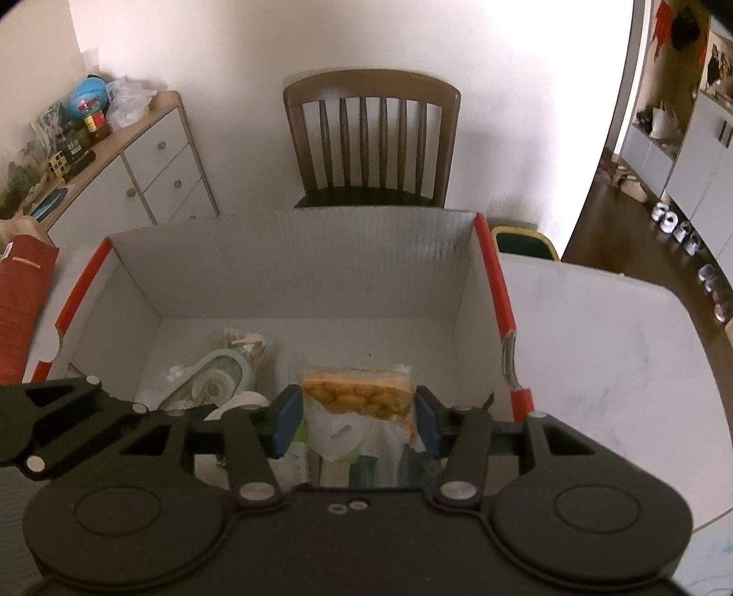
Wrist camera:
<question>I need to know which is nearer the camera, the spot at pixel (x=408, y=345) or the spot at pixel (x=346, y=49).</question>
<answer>The spot at pixel (x=408, y=345).</answer>
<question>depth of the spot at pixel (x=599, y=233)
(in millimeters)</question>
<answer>1480mm from the camera.</answer>
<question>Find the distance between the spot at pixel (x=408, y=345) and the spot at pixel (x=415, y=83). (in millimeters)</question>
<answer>About 730mm.</answer>
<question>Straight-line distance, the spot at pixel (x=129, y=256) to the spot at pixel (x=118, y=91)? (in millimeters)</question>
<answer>Estimated: 894mm.</answer>
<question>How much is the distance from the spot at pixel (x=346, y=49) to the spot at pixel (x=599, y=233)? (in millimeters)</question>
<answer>Approximately 1581mm.</answer>
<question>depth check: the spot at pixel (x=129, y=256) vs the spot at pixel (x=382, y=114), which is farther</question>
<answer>The spot at pixel (x=382, y=114) is farther.</answer>
